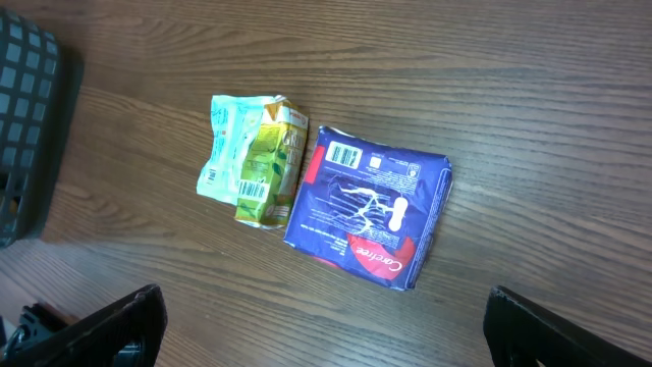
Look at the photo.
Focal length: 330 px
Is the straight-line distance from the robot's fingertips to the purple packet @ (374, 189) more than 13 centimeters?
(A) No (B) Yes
B
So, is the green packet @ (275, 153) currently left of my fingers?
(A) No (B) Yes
B
